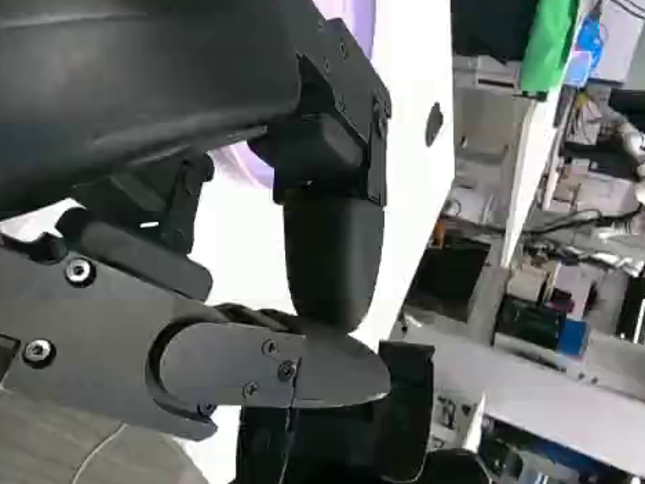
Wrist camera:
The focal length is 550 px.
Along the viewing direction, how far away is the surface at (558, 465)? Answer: 151.1 inches or so.
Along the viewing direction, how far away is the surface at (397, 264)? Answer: 30.2 inches or so.
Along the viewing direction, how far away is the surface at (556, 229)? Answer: 96.8 inches or so.
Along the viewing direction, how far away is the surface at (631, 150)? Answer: 83.2 inches or so.
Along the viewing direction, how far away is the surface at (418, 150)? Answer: 28.0 inches or so.
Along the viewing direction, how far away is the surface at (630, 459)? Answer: 114.2 inches or so.
